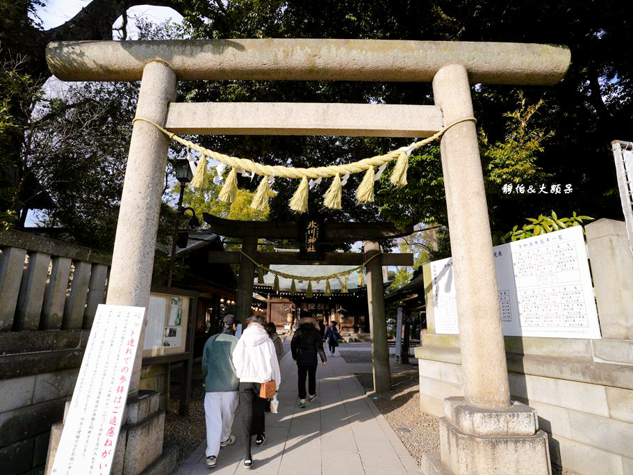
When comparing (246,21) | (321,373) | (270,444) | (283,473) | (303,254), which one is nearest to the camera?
(283,473)

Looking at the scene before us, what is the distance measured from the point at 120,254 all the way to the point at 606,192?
8335mm

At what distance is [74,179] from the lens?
6.11 meters

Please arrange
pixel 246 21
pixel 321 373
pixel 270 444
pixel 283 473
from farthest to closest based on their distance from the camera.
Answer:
pixel 321 373
pixel 246 21
pixel 270 444
pixel 283 473

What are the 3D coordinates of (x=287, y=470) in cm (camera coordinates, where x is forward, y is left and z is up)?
(385, 34, -271)

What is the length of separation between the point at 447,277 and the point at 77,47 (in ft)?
21.7

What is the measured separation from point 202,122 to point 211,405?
11.9ft

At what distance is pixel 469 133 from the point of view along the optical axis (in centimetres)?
400

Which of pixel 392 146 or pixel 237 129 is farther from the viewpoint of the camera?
pixel 392 146

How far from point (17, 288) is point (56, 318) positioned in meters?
0.62

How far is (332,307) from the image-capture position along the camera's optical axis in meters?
24.0

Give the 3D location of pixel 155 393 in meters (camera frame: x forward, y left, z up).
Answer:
(3.75, 1.83, -1.78)

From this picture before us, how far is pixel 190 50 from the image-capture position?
436cm

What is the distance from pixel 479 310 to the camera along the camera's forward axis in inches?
139

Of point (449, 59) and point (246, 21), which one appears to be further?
point (246, 21)

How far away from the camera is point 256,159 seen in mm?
7827

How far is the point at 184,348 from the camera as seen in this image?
5.99 m

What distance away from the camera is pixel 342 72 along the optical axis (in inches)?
175

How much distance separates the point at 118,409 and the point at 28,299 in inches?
77.1

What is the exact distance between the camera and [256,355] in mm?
4282

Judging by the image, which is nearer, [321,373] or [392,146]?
[392,146]

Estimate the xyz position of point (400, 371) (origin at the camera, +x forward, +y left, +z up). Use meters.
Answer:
(11.39, -2.87, -4.57)

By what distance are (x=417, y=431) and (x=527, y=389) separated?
74.3 inches
